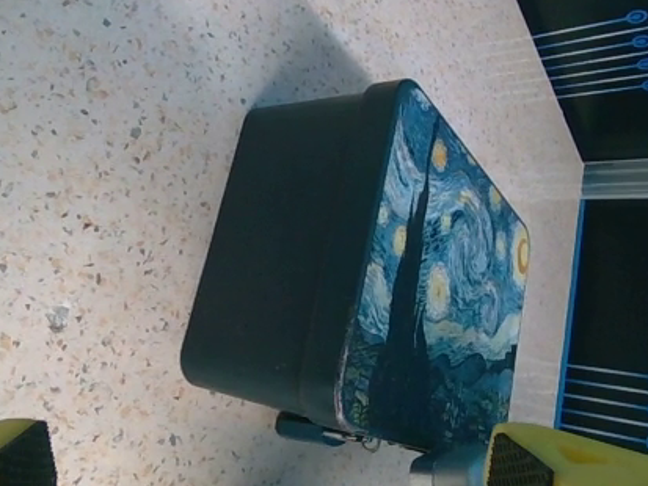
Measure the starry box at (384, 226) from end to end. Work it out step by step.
Physical span ≈ 12.8 cm
Edges: (331, 430), (421, 90)
Span in pixels = sqrt((421 - 331)^2 + (430 - 90)^2) = 352 px
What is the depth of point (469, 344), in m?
0.273
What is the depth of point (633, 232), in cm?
77.9
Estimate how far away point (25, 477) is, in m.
0.085
